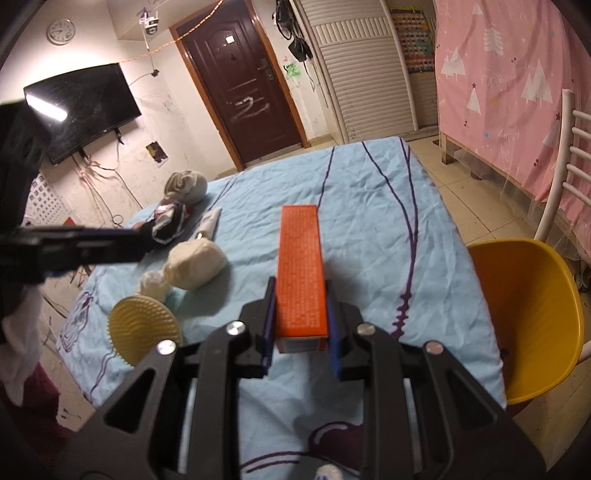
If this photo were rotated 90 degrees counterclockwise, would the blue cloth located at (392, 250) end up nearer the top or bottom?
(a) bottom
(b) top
b
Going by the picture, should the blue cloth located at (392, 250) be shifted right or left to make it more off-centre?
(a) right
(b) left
a
